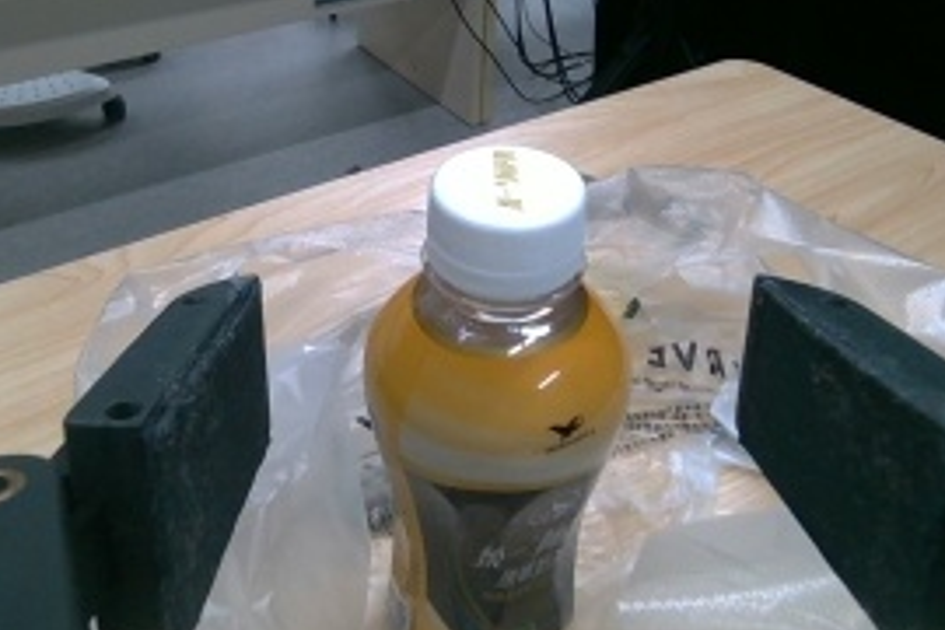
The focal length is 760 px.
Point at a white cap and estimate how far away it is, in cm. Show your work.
Position in the image: (502, 246)
Opposite edges: (428, 224), (582, 224)
Apparent size = 582 - 428 = 154 px
True size ~ 2.8 cm
Depth = focal length * true size / apparent size = 760 * 2.8 / 154 = 13.8 cm
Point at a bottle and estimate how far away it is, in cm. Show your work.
Position in the image: (498, 362)
Opposite edges: (372, 420), (621, 420)
Apparent size = 621 - 372 = 249 px
True size ~ 5.2 cm
Depth = focal length * true size / apparent size = 760 * 5.2 / 249 = 15.9 cm
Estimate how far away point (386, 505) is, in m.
0.27
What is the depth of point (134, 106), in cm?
183.0
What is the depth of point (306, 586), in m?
0.19
